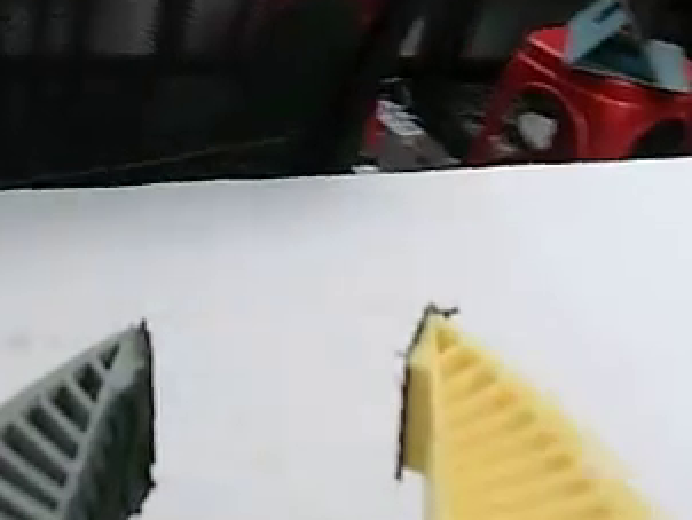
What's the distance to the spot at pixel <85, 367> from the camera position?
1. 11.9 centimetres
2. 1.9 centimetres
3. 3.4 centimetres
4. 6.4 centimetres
1
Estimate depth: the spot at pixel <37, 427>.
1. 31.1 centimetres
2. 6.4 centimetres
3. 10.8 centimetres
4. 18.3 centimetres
3
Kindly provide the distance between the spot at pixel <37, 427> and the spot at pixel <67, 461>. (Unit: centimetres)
0.7 centimetres.
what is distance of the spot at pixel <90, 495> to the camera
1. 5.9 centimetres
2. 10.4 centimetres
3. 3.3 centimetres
2
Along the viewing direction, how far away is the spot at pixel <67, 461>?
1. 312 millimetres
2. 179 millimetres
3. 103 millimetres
3
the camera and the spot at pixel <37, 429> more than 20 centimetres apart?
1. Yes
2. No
2
